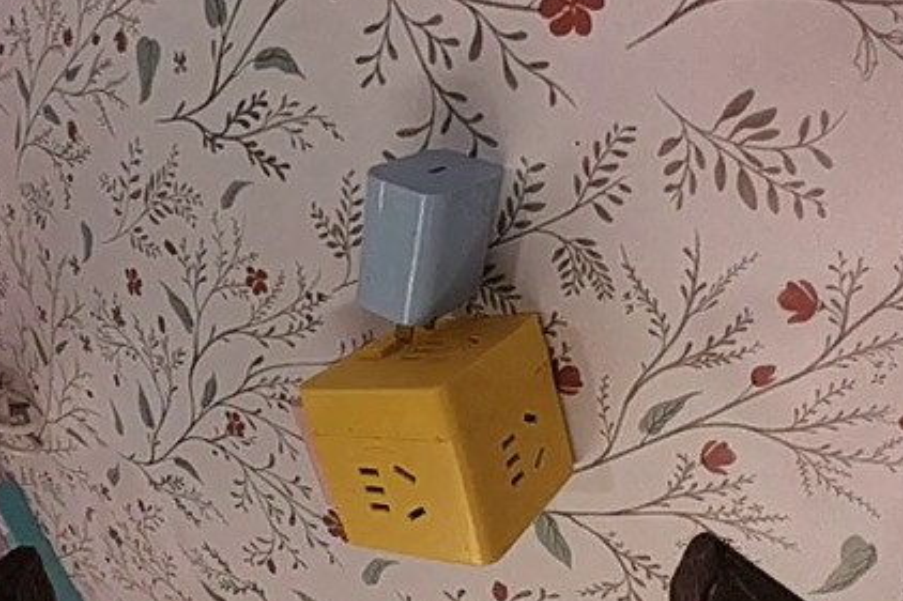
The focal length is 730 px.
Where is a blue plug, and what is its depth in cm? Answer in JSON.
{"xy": [429, 236], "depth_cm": 20.0}
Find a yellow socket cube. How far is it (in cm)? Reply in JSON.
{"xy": [441, 437], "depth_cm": 18.8}
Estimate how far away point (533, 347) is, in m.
0.219
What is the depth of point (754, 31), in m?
0.165
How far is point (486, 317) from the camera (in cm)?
23.7
